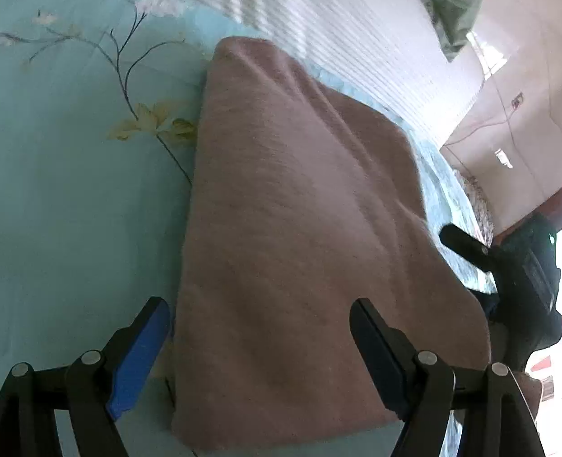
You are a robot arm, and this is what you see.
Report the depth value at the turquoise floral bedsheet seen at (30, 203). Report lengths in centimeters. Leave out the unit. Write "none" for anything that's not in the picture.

9.9

